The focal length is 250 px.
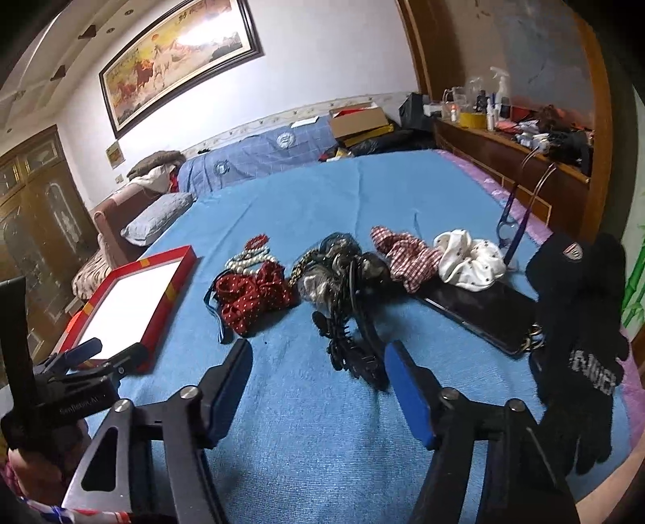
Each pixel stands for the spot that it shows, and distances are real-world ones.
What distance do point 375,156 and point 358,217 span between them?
40.9 cm

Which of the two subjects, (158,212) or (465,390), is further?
(158,212)

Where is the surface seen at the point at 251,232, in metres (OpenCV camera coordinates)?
(-0.128, -0.088, 0.469)

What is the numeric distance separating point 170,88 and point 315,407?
2593mm

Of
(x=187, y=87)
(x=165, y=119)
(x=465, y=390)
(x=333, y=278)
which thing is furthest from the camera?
(x=165, y=119)

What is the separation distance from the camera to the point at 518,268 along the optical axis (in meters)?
0.240

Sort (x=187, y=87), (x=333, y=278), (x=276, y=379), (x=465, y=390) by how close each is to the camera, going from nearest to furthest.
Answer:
(x=465, y=390)
(x=276, y=379)
(x=333, y=278)
(x=187, y=87)

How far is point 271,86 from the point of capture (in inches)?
58.89

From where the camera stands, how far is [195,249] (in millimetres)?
478

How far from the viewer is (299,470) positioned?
0.144m

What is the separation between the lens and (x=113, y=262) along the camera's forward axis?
5.033 feet

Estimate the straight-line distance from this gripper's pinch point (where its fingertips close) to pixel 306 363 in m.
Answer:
0.105

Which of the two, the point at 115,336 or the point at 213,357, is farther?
the point at 115,336

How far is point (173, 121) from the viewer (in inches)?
66.50

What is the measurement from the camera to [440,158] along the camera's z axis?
0.585 meters

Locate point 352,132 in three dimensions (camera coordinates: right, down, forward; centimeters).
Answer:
(20.7, -85.1, 126.0)

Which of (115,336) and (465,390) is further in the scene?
(115,336)

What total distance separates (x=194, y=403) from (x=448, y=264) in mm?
245

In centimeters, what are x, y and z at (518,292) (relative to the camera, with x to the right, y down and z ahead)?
(21.1, 1.5, 19.7)

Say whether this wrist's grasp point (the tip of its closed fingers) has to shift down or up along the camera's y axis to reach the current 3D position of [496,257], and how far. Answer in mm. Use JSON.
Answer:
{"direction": "up", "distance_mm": 59}

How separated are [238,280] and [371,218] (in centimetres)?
24.3

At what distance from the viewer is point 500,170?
1.733 feet

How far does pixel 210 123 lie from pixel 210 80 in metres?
0.417

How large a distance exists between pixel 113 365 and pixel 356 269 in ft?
0.726

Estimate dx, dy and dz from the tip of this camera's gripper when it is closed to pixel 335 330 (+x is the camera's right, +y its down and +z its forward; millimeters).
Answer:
(14, 7, 74)

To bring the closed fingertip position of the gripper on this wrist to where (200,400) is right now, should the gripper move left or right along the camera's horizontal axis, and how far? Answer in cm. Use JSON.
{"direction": "left", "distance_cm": 4.1}

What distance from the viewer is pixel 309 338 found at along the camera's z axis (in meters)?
0.246
